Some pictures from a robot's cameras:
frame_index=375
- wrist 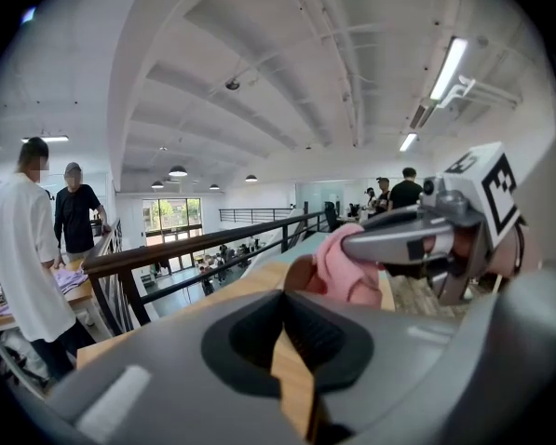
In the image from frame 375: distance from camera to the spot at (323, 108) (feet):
10
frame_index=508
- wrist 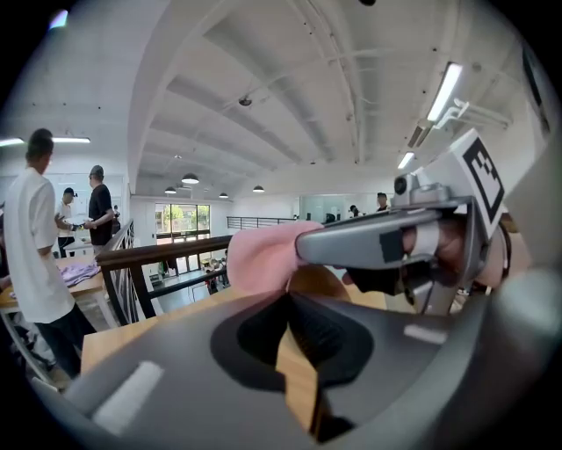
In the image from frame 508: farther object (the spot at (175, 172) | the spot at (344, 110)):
spot at (175, 172)
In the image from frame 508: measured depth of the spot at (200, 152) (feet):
14
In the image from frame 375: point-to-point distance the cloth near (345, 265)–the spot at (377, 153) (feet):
21
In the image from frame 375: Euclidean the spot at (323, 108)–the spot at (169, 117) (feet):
14
